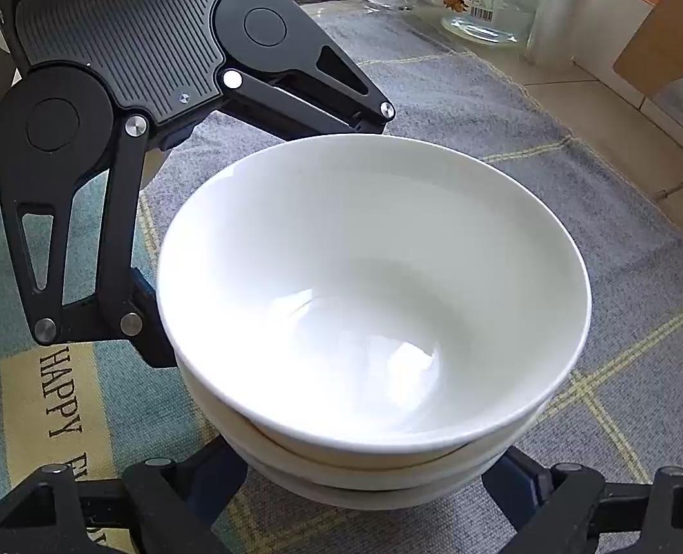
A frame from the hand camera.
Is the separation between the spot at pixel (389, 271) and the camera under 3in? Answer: no
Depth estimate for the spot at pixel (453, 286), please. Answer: 5.4in
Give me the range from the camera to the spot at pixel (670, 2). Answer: 9.7in
